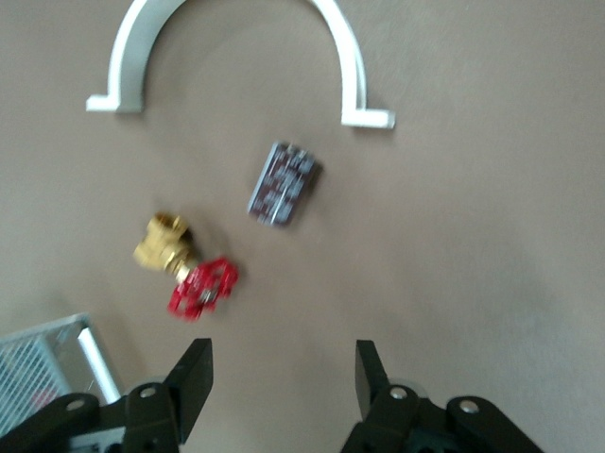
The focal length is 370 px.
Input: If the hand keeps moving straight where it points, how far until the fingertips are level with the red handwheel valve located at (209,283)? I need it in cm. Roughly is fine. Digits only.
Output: 7
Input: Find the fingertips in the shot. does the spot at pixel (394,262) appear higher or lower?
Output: higher
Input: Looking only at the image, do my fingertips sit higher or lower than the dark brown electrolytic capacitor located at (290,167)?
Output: lower
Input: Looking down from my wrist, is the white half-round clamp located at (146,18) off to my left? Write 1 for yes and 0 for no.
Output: 1
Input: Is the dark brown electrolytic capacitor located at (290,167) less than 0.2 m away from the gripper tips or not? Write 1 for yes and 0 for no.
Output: 1
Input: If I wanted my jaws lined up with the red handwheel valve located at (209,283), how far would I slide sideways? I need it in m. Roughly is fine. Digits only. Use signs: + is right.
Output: -0.05
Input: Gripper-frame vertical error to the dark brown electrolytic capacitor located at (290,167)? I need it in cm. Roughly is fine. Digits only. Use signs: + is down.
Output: -9
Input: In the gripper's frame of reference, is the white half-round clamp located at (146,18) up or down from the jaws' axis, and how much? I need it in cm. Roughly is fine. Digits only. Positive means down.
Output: -19
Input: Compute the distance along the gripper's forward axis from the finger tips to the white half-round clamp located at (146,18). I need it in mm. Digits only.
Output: 76
